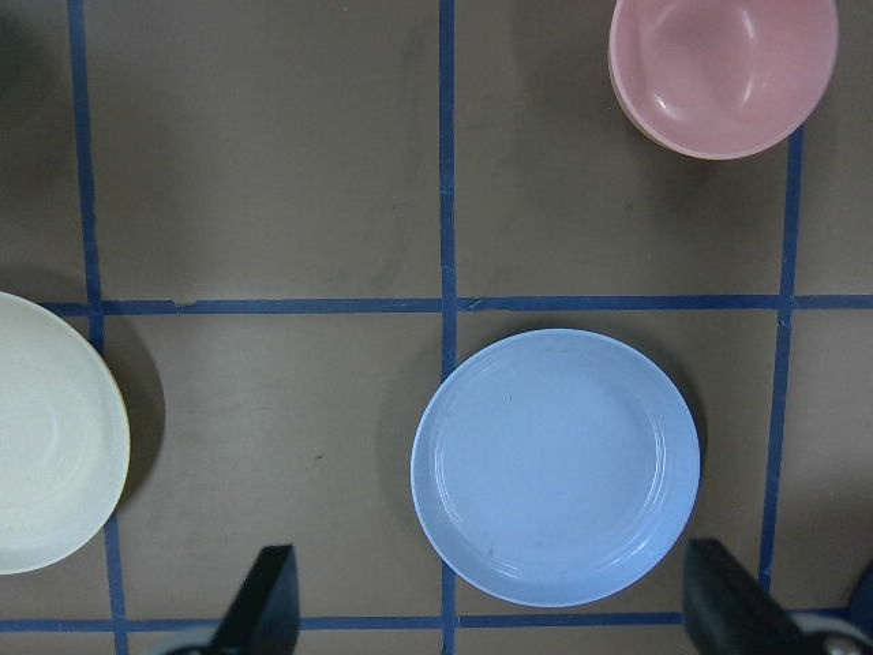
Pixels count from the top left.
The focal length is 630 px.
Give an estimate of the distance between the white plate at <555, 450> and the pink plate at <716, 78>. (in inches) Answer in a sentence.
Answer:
Measured point to point, the white plate at <555, 450> and the pink plate at <716, 78> are 10.8 inches apart.
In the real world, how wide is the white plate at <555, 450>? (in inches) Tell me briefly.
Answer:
For the white plate at <555, 450>, the width is 7.9 inches.
